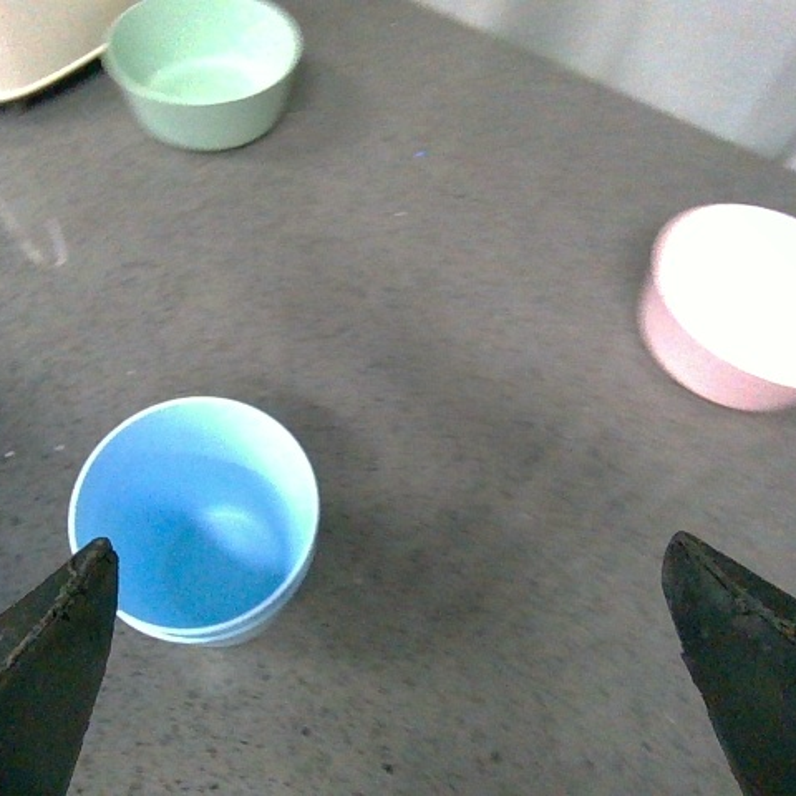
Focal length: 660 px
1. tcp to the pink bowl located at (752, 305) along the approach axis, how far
About 28.9 cm
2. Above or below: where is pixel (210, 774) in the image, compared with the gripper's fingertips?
Below
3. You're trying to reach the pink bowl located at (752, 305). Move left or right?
Right
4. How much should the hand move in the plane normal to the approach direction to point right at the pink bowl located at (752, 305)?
Right: 23.7 cm, then down: 7.2 cm
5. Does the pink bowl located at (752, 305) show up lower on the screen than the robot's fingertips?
No
